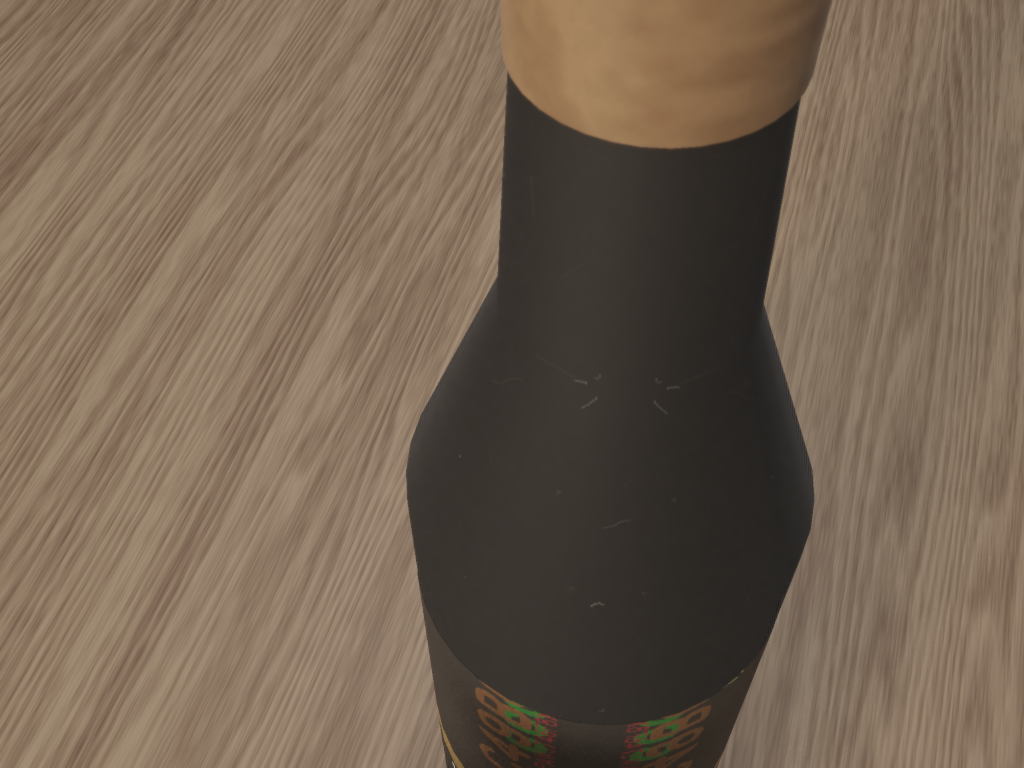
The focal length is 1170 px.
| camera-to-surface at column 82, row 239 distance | 39.2 cm |
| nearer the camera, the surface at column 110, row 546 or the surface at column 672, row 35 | the surface at column 672, row 35 |
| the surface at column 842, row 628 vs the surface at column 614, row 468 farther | the surface at column 842, row 628 |
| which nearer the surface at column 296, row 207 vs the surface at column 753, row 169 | the surface at column 753, row 169 |
